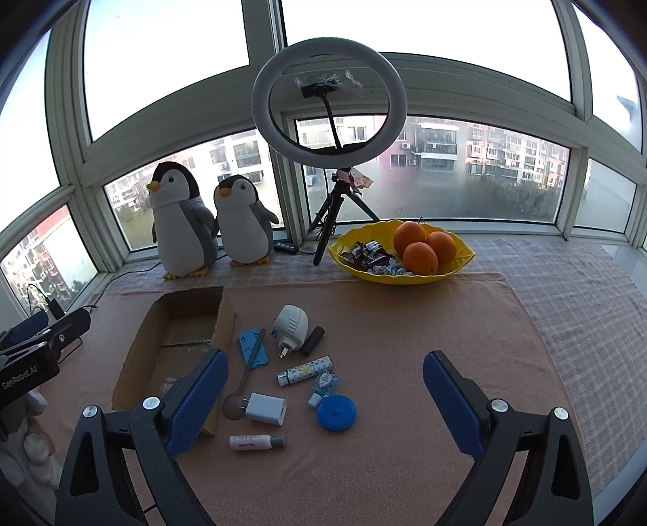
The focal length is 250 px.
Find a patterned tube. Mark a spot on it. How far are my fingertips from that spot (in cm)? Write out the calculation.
Where the fingertips would meet: at (326, 350), depth ≈ 12.9 cm
Patterned tube: at (305, 370), depth ≈ 34.4 cm
Forward = object depth - fingertip depth = 34.4 - 12.9 = 21.5 cm
Right of the fingertips ≈ -2.8 cm
Down from the fingertips ≈ 9.2 cm
Distance = √(forward² + right² + down²) = √(21.5² + (-2.8)² + 9.2²) = 23.6 cm
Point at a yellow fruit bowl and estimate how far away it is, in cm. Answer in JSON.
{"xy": [457, 265], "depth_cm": 46.5}
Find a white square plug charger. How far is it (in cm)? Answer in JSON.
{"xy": [265, 409], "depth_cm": 28.8}
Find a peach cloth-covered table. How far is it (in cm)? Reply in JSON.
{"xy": [404, 324], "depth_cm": 40.3}
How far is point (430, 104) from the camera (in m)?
0.402
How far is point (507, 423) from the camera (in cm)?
5.4
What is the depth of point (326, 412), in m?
0.287
